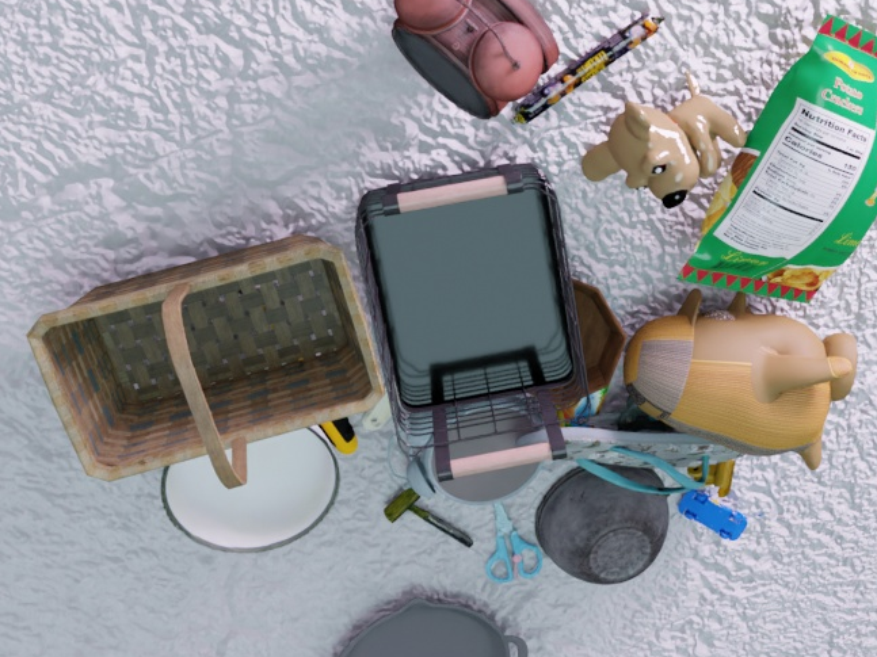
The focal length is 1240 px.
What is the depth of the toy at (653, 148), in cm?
105.3
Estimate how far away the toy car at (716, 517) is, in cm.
134.4
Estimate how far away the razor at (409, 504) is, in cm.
124.3
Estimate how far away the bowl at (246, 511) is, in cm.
111.9
